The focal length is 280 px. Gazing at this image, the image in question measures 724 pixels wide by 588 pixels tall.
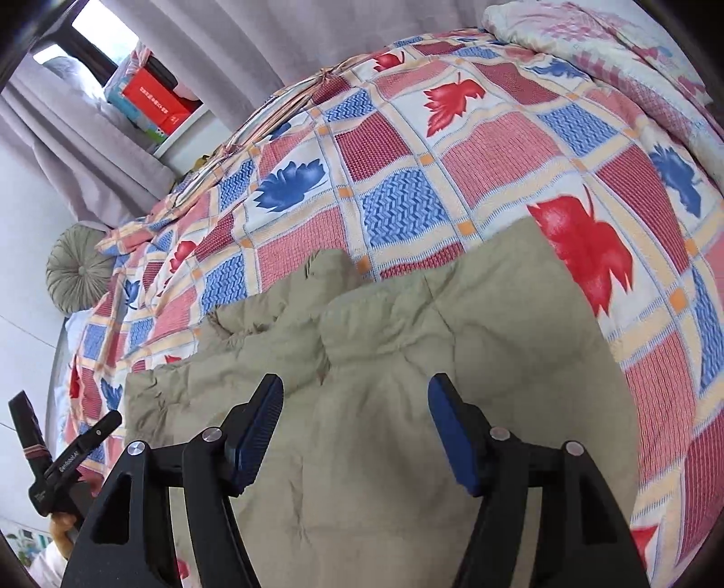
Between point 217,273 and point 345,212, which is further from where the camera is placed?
point 217,273

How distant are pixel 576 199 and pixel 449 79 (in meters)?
0.32

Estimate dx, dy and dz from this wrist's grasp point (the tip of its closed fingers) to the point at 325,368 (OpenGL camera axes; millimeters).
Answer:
(-25, -10, -91)

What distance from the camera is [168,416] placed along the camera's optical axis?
29.6cm

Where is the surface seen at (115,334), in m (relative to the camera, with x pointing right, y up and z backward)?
(-0.650, -0.066, -0.552)

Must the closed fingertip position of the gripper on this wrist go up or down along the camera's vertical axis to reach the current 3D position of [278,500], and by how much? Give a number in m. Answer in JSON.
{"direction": "down", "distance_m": 0.125}

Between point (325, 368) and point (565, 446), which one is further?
point (325, 368)

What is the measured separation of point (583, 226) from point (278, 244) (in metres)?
0.38

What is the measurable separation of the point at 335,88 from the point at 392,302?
59.0cm

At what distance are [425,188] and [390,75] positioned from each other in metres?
0.35

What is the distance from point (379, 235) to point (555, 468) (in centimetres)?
28.5

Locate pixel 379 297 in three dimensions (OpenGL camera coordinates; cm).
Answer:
(1.7, 0.9, -19.5)

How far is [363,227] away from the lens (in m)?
0.32

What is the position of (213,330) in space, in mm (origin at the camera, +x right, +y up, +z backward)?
(-174, -25, -315)

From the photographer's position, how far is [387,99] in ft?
1.29

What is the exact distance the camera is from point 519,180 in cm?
23.2

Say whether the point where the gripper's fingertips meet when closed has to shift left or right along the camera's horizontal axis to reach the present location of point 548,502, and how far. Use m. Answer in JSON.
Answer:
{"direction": "right", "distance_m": 0.057}

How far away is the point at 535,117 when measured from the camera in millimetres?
242

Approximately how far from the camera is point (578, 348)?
12.2cm

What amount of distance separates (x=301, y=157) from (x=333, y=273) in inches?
11.93

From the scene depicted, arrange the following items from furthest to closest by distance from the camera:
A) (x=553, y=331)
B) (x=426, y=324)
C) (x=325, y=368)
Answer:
(x=325, y=368), (x=426, y=324), (x=553, y=331)

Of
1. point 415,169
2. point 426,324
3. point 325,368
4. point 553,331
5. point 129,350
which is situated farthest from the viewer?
point 129,350

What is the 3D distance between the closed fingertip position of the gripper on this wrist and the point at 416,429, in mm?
73

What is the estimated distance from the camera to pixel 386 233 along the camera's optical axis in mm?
307

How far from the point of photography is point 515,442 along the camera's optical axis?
0.07 m

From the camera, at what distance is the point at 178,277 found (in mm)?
459

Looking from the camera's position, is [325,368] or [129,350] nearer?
[325,368]
